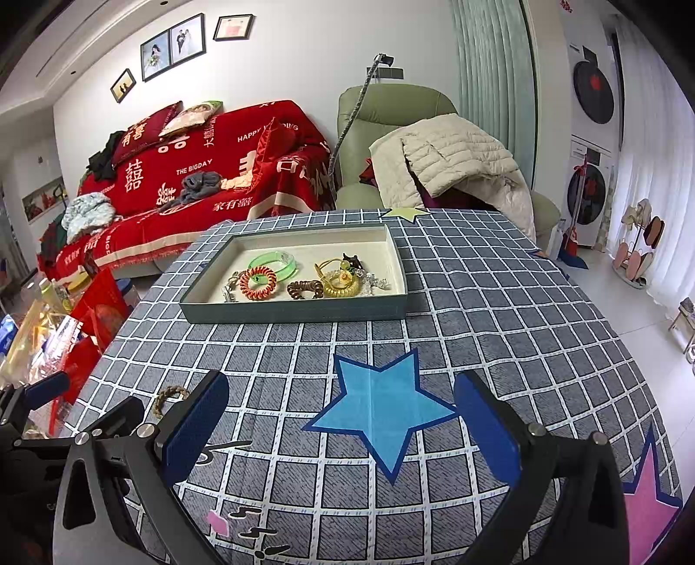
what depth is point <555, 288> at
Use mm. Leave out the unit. 324
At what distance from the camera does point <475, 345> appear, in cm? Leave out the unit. 26.2
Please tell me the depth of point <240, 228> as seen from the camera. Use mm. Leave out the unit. 597
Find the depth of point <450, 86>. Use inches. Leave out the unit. 54.0
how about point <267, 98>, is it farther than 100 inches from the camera nope
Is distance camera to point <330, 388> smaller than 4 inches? nope
